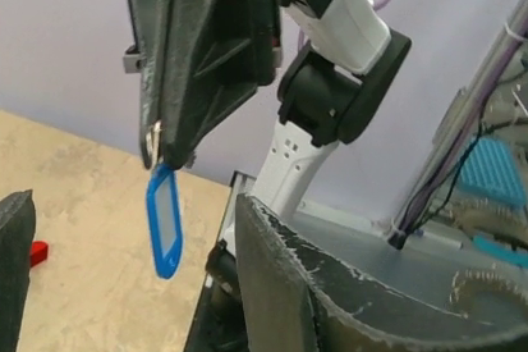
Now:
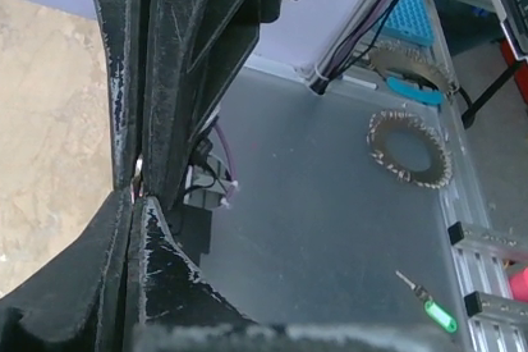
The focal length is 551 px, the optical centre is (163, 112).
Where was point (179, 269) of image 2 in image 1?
on the gripper
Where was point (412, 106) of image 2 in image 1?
[503, 268]
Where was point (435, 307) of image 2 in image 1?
out of view
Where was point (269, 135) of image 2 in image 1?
hidden
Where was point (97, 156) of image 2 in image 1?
[168, 294]
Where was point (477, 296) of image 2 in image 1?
out of view
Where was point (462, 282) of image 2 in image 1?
out of view
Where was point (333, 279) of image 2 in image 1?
out of view
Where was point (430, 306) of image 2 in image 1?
out of view
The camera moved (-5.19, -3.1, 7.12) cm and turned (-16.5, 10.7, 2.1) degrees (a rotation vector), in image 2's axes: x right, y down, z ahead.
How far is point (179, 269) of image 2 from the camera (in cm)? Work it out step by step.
Same point in image 1: it moves with the camera, so can't triangulate
Estimated depth: about 9.3 cm
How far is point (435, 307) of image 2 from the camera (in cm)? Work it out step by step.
Same point in image 1: out of view, so can't triangulate
Estimated depth: about 75.8 cm
